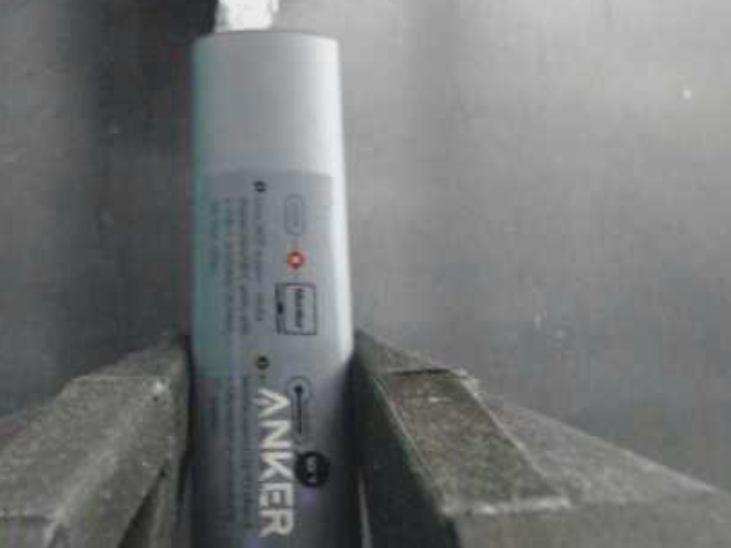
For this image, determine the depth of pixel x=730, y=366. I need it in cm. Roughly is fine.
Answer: roughly 20 centimetres
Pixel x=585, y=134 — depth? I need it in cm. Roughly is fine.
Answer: roughly 20 centimetres
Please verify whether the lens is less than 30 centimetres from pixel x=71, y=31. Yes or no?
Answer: yes
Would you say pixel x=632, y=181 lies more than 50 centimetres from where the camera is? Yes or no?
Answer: no
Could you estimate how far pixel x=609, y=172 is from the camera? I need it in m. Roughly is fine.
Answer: roughly 0.20 metres
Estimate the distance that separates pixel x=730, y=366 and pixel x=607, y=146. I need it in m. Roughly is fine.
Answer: roughly 0.04 metres
